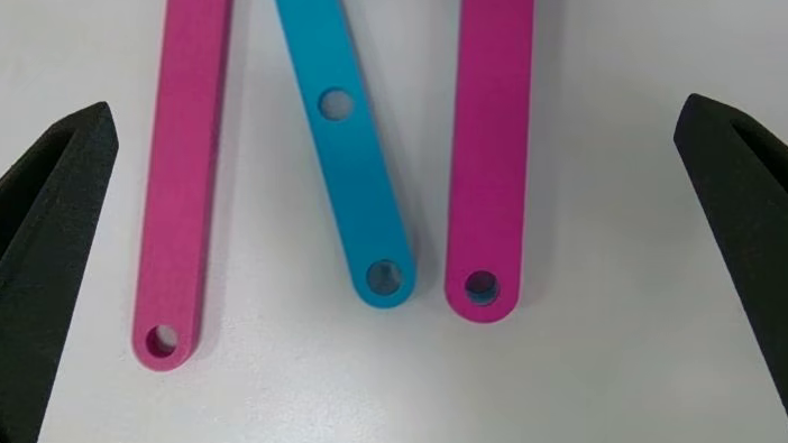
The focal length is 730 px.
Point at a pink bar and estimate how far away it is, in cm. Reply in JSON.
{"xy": [197, 7], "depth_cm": 21.5}
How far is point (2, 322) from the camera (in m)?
0.084
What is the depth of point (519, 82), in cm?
19.8
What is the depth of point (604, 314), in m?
0.200
